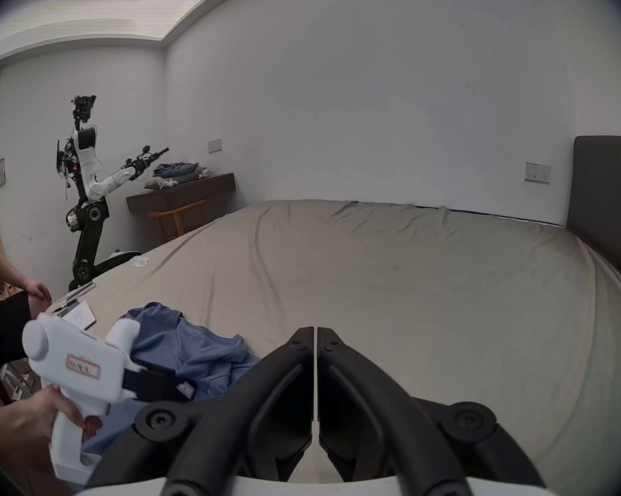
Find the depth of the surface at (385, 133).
About 102.0 cm.
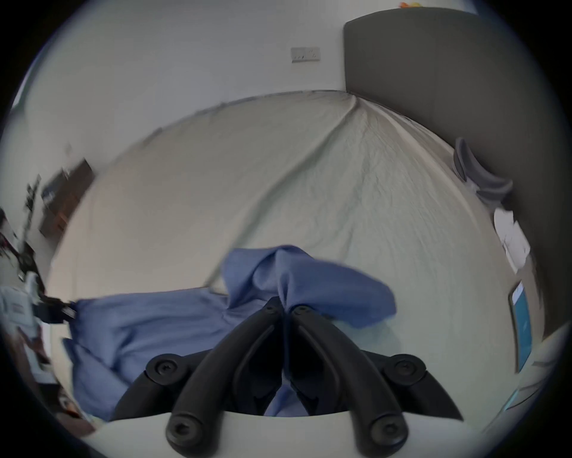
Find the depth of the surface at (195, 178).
About 33.3 cm.
